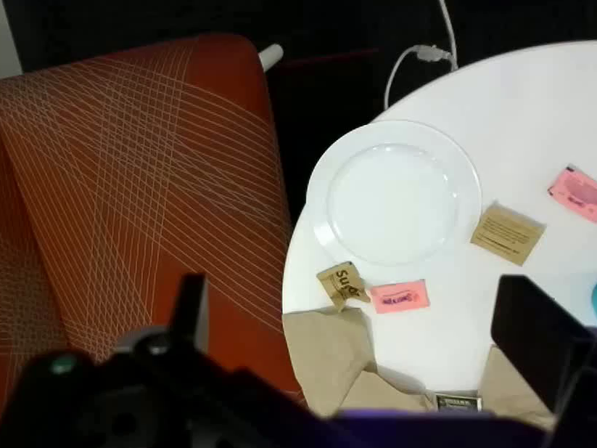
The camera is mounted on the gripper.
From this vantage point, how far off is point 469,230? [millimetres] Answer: approximately 597 mm
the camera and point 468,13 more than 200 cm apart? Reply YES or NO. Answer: NO
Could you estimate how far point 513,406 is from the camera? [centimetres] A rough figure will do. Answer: approximately 65 cm
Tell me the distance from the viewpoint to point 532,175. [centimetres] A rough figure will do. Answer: approximately 57 cm
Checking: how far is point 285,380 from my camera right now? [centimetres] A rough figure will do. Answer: approximately 103 cm
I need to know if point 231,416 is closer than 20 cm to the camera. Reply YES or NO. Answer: YES
